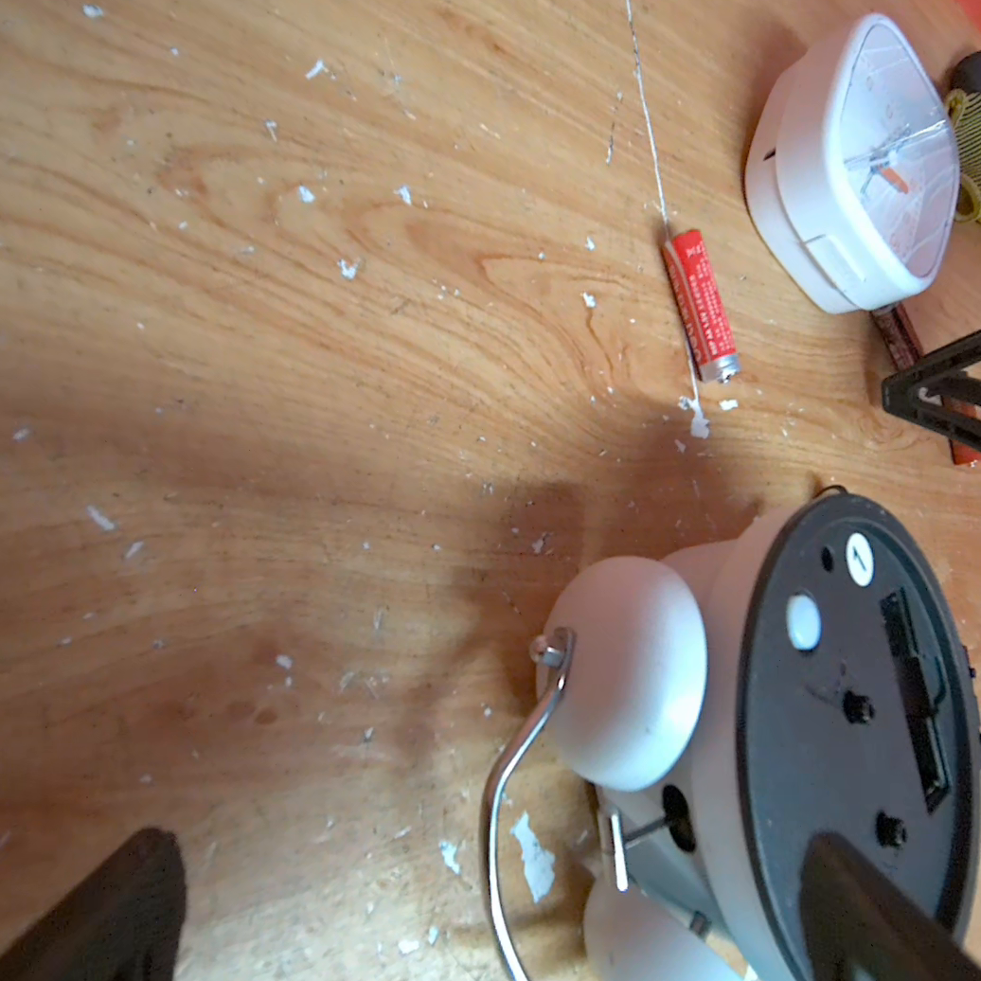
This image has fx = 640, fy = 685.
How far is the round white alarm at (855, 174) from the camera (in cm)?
24.5
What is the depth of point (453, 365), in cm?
16.6
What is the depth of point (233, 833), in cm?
12.0
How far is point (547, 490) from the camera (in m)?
0.179
